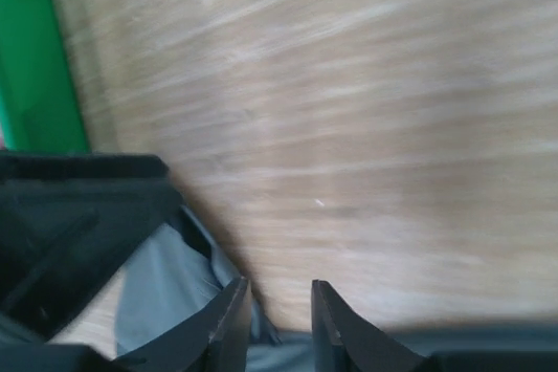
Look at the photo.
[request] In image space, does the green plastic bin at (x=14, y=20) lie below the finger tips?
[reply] No.
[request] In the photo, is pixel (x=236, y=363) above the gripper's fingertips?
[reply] No.
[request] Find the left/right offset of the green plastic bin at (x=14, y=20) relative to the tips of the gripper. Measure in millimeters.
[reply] Maybe 184 millimeters left.
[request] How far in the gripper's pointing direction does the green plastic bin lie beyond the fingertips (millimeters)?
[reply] About 208 millimeters, forward only.
